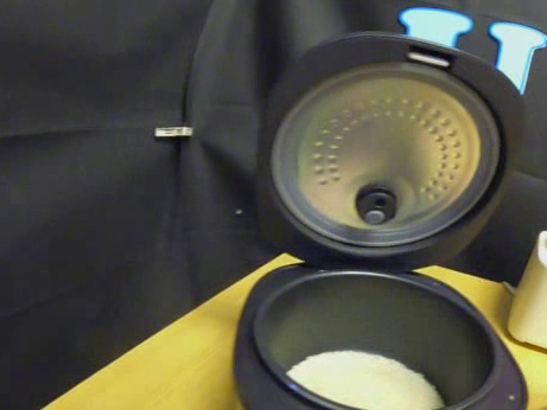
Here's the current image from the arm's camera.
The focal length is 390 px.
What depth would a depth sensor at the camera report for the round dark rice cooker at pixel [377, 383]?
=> 12.6 inches.
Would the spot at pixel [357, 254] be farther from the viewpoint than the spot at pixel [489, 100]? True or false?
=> True.
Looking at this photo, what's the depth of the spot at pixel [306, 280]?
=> It's 13.3 inches away.
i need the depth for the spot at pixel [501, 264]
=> It's roughly 27.5 inches from the lens.
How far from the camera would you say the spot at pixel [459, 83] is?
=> Around 10.1 inches.
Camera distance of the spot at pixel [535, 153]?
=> It's about 25.0 inches away.
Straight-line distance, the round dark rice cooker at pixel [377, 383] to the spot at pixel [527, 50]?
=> My estimate is 30.4 inches.
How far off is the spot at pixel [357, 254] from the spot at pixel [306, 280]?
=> roughly 2.4 inches
